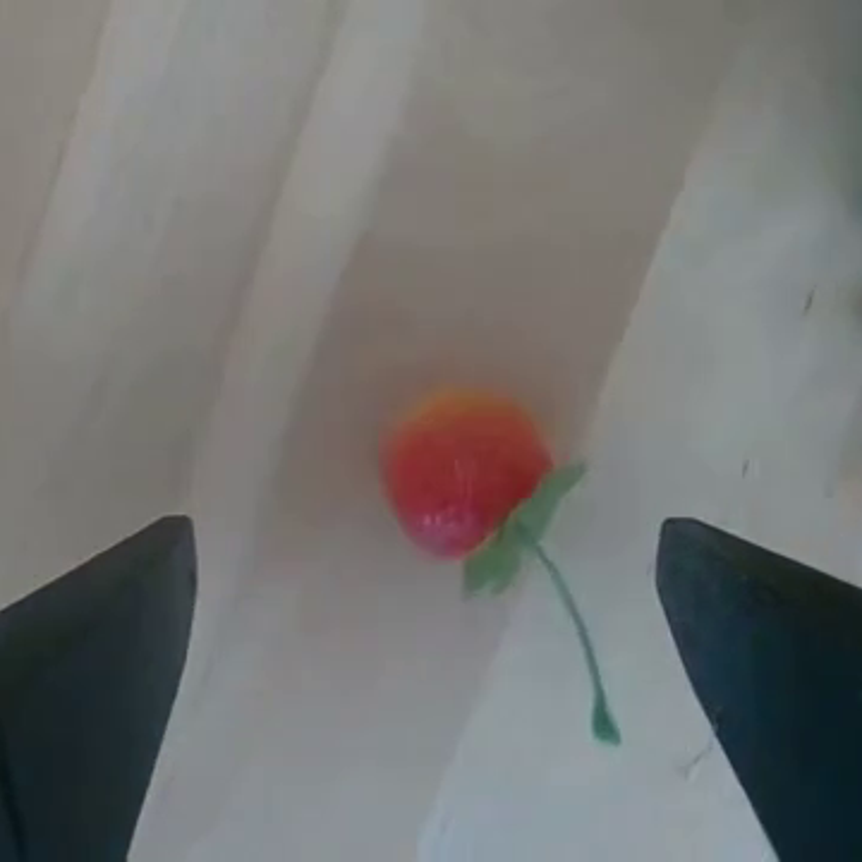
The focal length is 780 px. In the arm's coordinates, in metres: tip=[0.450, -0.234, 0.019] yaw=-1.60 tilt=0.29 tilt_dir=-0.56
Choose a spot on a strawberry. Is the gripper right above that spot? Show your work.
Strawberry: at (475, 482)
Spot straight below the gripper: (381, 530)
Error right in the image ≈ 0.014 m
Error up in the image ≈ 0.009 m
Image right, in the arm's axes = (cos(yaw), sin(yaw)) = (cos(-1.60), sin(-1.60)) = (-0.029, -1.000)
Image up, in the arm's axes = (-sin(yaw), cos(yaw)) = (1.000, -0.029)
Move = error right × image right + error up × image up = 0.014 × (-0.029, -1.000) + 0.009 × (1.000, -0.029) = (0.009, -0.014) m
Goal = tip + move = (0.450, -0.234) + (0.009, -0.014) = (0.459, -0.248) m
Length of the move = √(0.009² + (-0.014)²) = 0.017 m
Lined up (within 0.02 m)? 0.017 < 0.02, so yes
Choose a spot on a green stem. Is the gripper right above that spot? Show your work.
Green stem: at (604, 726)
Spot straight below the gripper: (381, 530)
Error right in the image ≈ 0.043 m
Error up in the image ≈ -0.039 m
Image right, in the arm's axes = (cos(yaw), sin(yaw)) = (cos(-1.60), sin(-1.60)) = (-0.029, -1.000)
Image up, in the arm's axes = (-sin(yaw), cos(yaw)) = (1.000, -0.029)
Move = error right × image right + error up × image up = 0.043 × (-0.029, -1.000) + (-0.039) × (1.000, -0.029) = (-0.040, -0.042) m
Goal = tip + move = (0.450, -0.234) + (-0.040, -0.042) = (0.410, -0.276) m
Length of the move = √((-0.040)² + (-0.042)²) = 0.058 m
Lined up (within 0.02 m)? 0.058 ≥ 0.02, so no
